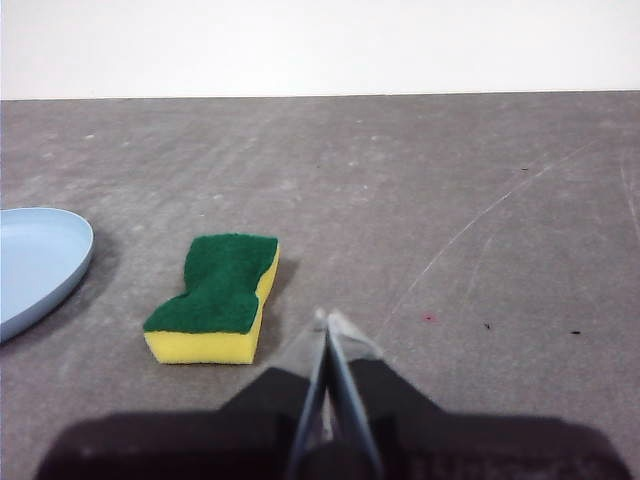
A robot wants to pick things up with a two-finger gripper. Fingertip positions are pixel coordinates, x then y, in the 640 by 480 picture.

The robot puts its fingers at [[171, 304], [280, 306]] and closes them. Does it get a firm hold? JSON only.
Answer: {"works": true}

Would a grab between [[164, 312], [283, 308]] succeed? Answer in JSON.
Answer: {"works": true}

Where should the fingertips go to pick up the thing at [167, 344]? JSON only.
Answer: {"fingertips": [[142, 339], [277, 341]]}

